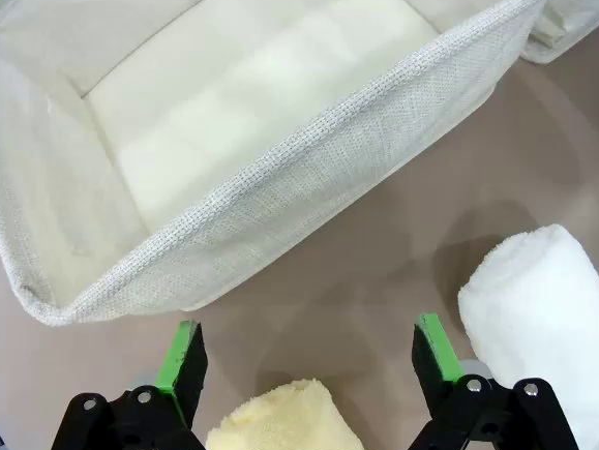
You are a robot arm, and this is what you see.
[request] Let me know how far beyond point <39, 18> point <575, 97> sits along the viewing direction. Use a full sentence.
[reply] Point <575, 97> is farther from the camera than point <39, 18> by 0.041 meters.
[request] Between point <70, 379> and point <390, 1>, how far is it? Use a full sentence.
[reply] The direct distance between point <390, 1> and point <70, 379> works out to 0.408 meters.
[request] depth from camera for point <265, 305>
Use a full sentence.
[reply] The estimated depth of point <265, 305> from the camera is 0.246 meters.
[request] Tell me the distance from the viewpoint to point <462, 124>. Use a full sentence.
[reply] Seen from the camera, point <462, 124> lies at a depth of 0.240 meters.
